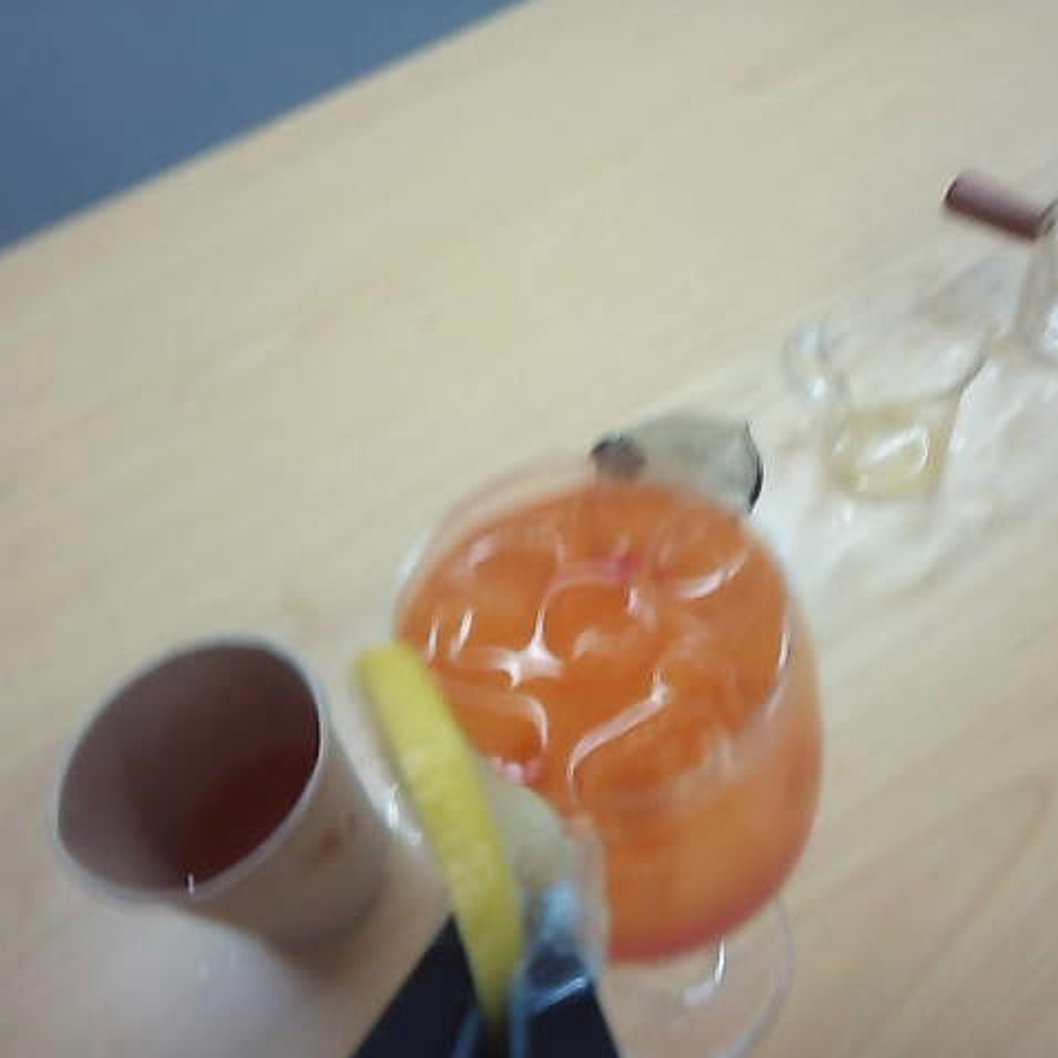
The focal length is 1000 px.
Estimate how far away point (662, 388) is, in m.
0.459
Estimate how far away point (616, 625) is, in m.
0.165
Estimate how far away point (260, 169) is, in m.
0.609
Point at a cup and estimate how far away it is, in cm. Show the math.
Position in the image: (209, 797)
Endpoints: (79, 737), (383, 823)
Apparent size = √((383 − 79)² + (823 − 737)²) = 316 px
Real size ≈ 9.6 cm
Depth = focal length × real size / apparent size = 1000 × 9.6 / 316 = 30.4 cm
